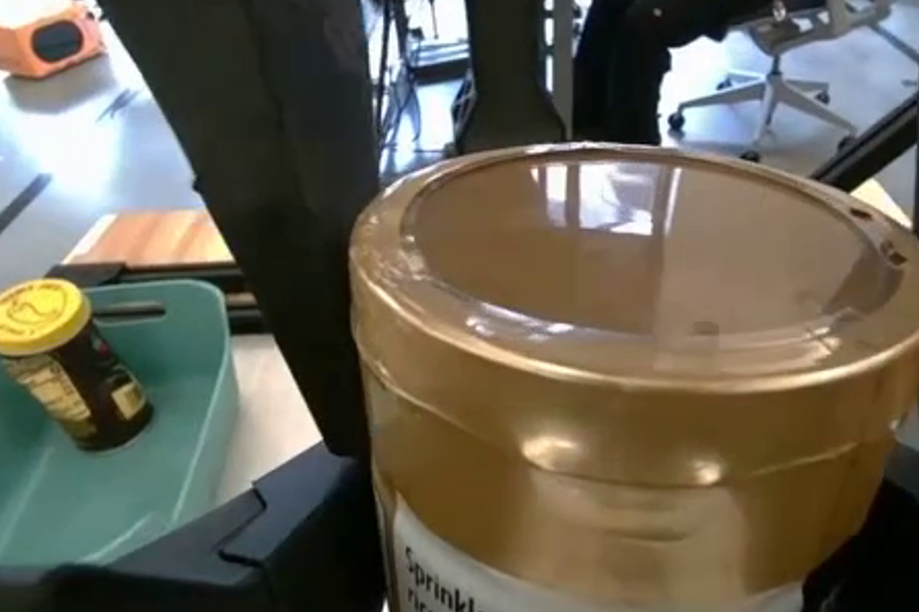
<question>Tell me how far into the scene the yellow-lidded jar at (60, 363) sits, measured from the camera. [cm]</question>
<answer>36.9 cm</answer>
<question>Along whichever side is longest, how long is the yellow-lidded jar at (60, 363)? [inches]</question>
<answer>4.4 in</answer>
